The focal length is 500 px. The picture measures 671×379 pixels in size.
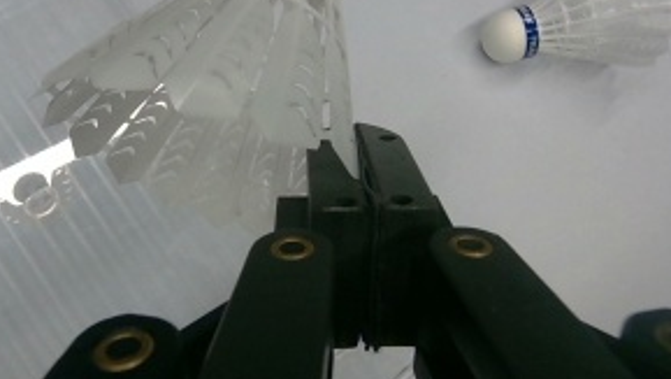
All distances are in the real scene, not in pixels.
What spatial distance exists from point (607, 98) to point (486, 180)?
91 mm

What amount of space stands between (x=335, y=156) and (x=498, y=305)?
5.4 centimetres

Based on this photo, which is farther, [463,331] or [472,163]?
[472,163]

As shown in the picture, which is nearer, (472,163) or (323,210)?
(323,210)

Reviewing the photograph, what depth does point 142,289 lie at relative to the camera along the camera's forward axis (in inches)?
8.06

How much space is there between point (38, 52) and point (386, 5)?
0.168 metres

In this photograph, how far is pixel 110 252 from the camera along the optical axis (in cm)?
20.5

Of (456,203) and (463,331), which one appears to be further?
(456,203)

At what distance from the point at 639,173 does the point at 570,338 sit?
0.252m

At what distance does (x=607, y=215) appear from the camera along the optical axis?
0.264 m

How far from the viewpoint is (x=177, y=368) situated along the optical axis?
5.9cm

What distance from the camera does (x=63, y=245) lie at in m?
0.201

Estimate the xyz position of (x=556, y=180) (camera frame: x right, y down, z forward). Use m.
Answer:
(0.112, -0.005, 0.262)

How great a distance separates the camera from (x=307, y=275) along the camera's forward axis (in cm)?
7.3

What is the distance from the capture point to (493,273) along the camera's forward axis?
0.074 metres

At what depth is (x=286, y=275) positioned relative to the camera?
7.3cm

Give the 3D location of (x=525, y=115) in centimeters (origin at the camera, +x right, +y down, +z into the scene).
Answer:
(9.9, -3.9, 26.6)
